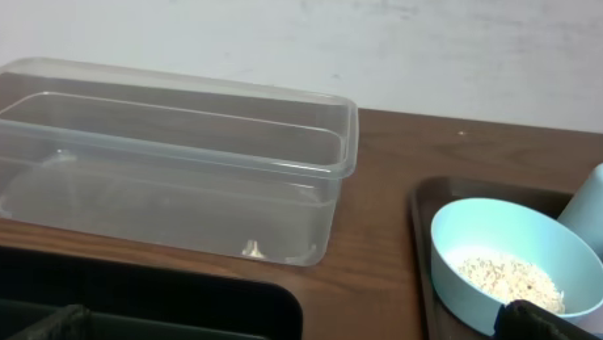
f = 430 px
the white wall at (401, 16) camera distance:
55.1 centimeters
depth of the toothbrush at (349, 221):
not visible
serving tray position in the image:
(437, 311)
